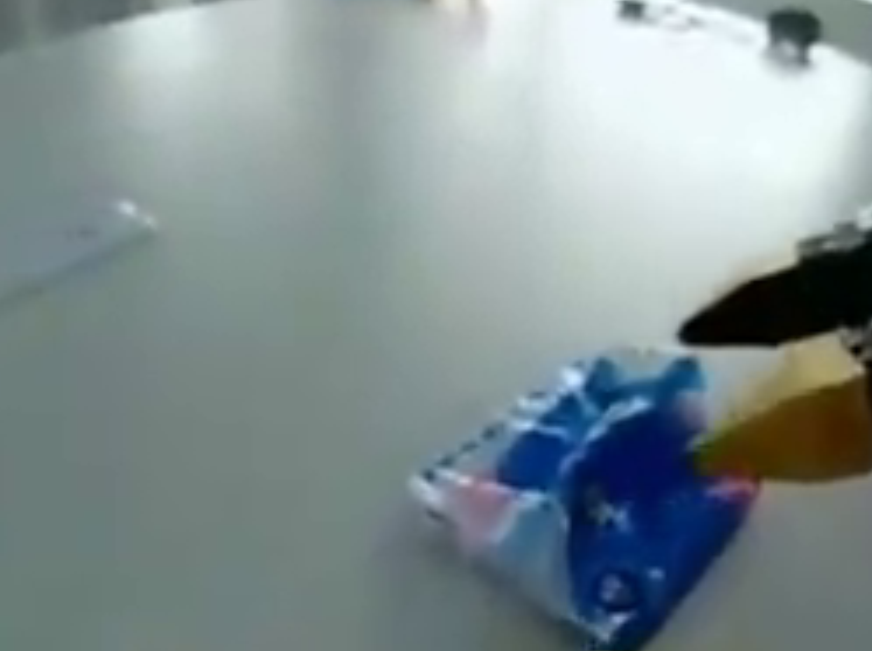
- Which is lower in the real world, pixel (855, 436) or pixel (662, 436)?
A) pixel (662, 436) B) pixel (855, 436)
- A
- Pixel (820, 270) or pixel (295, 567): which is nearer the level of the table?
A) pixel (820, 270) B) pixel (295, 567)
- B
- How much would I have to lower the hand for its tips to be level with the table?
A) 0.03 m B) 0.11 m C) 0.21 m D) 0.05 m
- B
